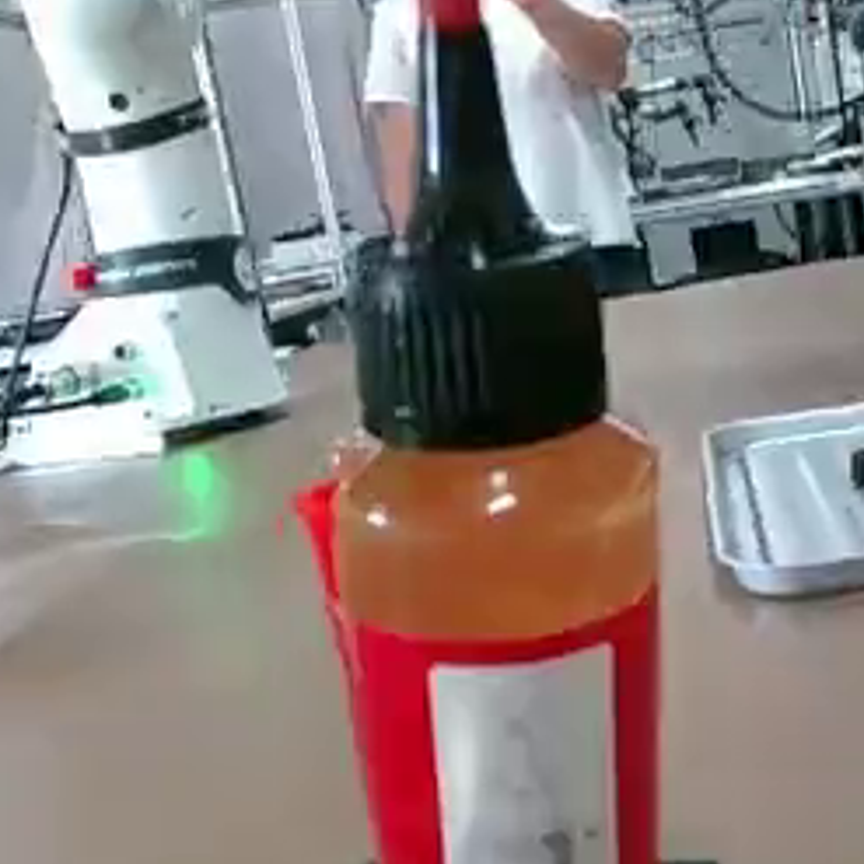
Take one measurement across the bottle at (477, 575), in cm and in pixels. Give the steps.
Actual size ~ 2.8 cm
Endpoints: (337, 577), (656, 573)
Size in the image = sqrt((656 - 337)**2 + (577 - 573)**2) = 319 px
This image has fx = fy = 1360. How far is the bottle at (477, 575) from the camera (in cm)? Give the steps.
Distance = focal length * actual size / size in the image = 1360 * 2.8 / 319 = 11.9 cm
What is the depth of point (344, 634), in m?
0.122
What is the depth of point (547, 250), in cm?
11.4
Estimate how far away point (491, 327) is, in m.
0.111
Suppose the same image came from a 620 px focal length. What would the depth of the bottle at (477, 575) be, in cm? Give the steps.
Distance = focal length * actual size / size in the image = 620 * 2.8 / 319 = 5.4 cm
